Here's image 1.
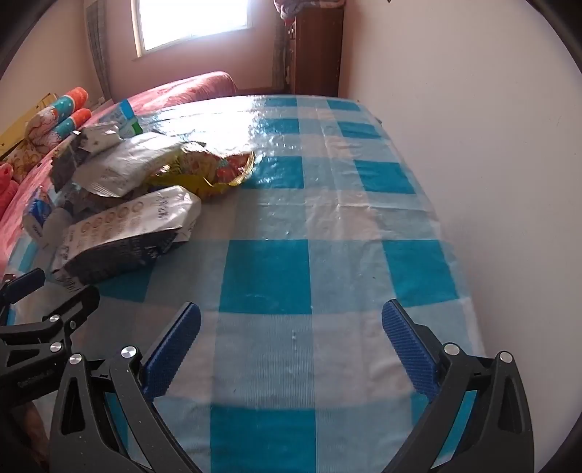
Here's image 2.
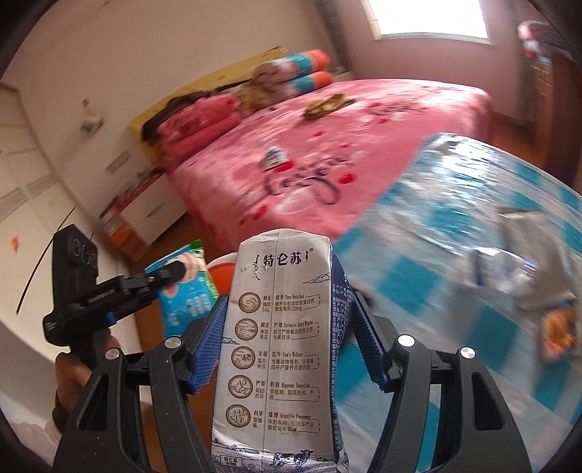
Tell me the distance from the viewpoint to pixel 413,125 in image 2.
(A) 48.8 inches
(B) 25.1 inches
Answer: B
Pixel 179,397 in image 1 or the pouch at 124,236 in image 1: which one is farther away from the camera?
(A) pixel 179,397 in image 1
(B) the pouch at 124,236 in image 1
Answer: B
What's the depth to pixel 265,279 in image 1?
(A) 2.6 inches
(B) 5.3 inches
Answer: B
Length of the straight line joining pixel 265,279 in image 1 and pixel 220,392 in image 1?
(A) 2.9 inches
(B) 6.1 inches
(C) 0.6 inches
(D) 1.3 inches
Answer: A
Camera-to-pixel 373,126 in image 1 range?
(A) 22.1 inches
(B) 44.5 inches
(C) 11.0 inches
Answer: C
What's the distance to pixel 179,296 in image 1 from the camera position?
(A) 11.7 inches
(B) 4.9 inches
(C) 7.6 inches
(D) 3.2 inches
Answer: B
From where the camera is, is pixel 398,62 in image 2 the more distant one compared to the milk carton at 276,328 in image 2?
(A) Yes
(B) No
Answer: A
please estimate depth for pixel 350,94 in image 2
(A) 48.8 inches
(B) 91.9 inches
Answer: A
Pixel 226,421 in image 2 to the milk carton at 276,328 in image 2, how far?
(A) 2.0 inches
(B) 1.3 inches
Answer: A
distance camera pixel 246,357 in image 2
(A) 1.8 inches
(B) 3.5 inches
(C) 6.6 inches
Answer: B
